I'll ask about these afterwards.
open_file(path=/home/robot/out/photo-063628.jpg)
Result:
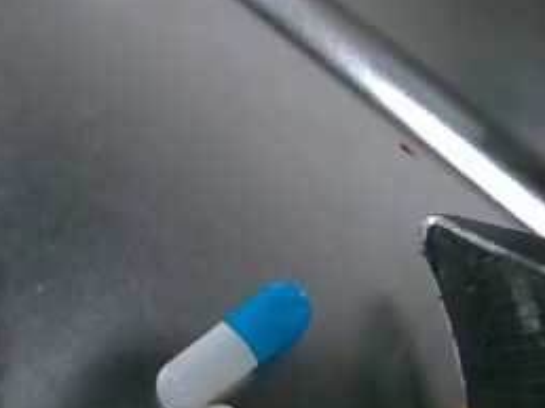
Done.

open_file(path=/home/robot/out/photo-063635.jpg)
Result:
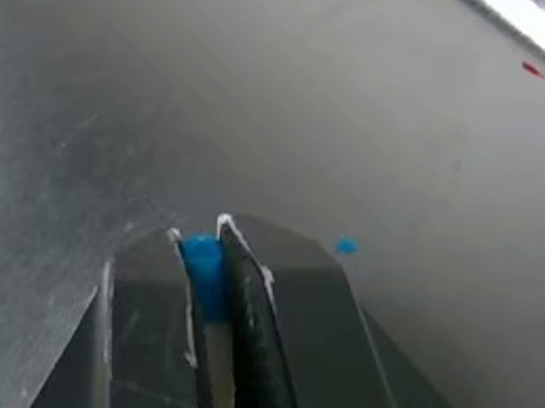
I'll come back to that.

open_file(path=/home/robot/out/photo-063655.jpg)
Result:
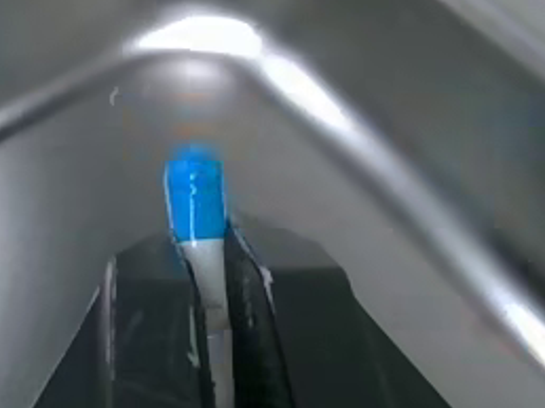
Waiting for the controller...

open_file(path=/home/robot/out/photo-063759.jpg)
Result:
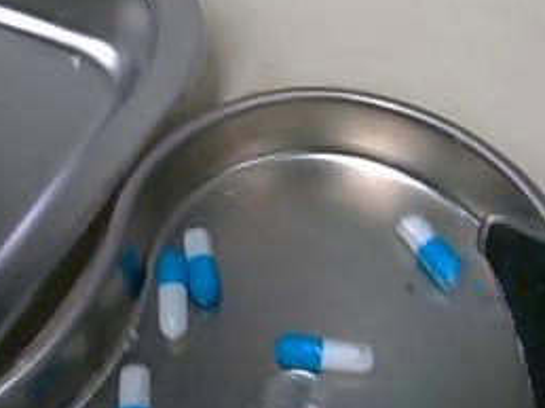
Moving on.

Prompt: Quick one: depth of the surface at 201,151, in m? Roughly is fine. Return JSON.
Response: {"estimate_m": 0.21}

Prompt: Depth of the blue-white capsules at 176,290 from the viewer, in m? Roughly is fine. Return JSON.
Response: {"estimate_m": 0.20}

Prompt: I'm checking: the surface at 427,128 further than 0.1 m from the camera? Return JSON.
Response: {"estimate": true}

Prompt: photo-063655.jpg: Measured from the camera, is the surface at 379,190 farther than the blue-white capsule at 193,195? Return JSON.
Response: {"estimate": true}

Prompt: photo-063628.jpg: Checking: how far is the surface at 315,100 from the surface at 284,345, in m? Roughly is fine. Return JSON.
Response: {"estimate_m": 0.04}

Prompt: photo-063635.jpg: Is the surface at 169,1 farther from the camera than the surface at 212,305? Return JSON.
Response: {"estimate": true}

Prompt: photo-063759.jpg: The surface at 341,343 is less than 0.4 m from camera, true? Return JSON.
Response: {"estimate": true}

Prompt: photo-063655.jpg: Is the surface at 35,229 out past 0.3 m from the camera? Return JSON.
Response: {"estimate": false}

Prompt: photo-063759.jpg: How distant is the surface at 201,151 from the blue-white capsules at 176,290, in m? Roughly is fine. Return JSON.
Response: {"estimate_m": 0.04}

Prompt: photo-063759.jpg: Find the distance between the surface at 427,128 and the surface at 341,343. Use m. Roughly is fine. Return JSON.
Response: {"estimate_m": 0.06}

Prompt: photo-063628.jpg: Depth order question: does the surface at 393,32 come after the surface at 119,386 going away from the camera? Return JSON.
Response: {"estimate": true}

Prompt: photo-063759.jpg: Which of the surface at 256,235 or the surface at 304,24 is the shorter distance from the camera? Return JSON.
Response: {"estimate": "surface at 256,235"}

